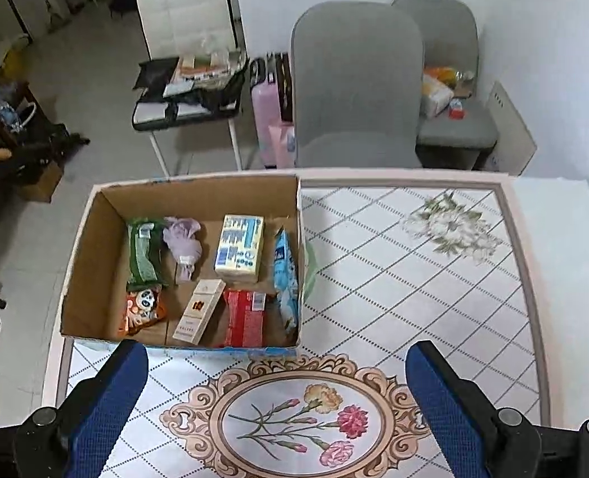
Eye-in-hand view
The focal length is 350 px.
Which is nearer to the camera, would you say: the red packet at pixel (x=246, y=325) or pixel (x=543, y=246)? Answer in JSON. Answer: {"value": "red packet at pixel (x=246, y=325)"}
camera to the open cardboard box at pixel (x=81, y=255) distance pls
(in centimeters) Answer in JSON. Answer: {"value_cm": 45.7}
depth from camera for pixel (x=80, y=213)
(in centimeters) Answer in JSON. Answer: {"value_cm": 151.0}
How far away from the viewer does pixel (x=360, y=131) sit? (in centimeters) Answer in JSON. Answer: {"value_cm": 105.6}
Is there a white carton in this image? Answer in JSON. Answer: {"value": true}
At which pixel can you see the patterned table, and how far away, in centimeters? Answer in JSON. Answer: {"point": [419, 294], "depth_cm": 51.5}
